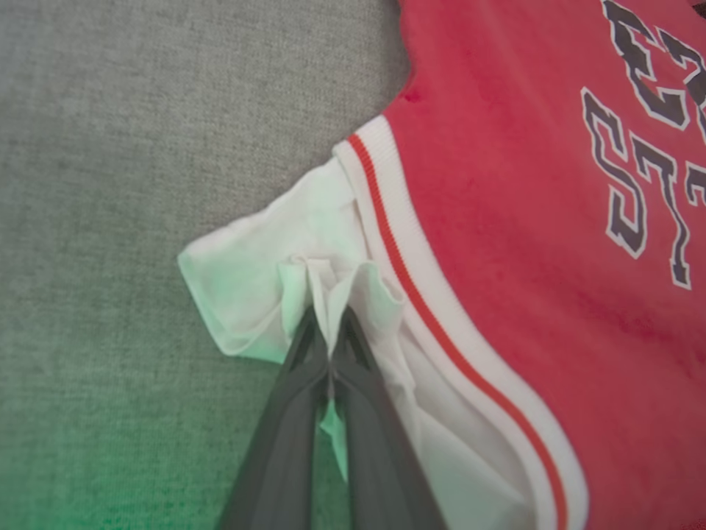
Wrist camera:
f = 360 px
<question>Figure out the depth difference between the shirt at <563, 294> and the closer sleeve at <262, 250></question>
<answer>It's 0.029 m farther away.</answer>
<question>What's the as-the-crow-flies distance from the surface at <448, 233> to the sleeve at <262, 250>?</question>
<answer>They're about 0.054 m apart.</answer>
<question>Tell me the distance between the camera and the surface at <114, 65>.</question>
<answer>Maybe 0.086 m.</answer>
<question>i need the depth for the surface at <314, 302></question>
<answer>About 0.087 m from the camera.</answer>
